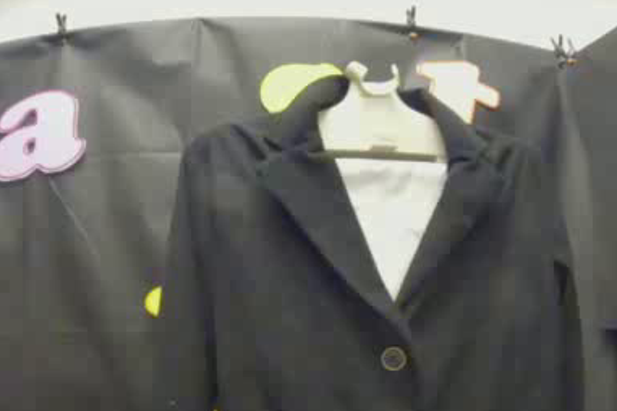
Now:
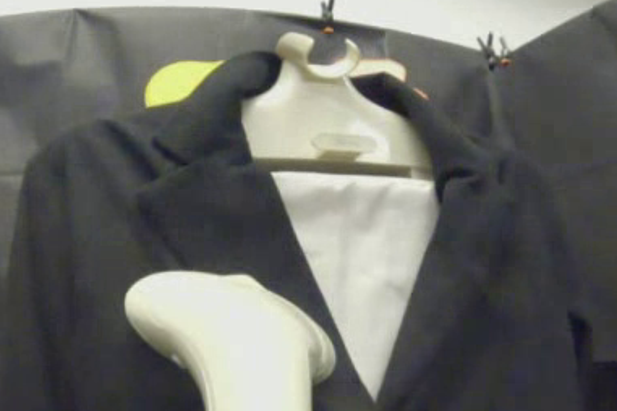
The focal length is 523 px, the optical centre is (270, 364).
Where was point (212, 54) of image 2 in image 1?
[314, 57]
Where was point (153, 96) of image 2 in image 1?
[265, 94]
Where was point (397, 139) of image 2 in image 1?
[425, 136]
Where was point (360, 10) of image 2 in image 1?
[440, 16]
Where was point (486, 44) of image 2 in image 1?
[557, 45]
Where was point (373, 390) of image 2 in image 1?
[392, 293]
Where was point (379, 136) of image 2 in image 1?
[413, 134]
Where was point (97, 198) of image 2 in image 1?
[230, 176]
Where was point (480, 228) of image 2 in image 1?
[469, 195]
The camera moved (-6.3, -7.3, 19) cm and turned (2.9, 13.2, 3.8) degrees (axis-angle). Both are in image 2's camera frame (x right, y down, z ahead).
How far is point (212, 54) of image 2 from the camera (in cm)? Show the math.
In image 1: (314, 57)
Lens distortion: too large to triangulate
Estimated depth ≈ 75.6 cm
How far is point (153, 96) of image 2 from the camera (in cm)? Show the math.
In image 1: (265, 94)
Lens distortion: too large to triangulate
Estimated depth ≈ 71.3 cm
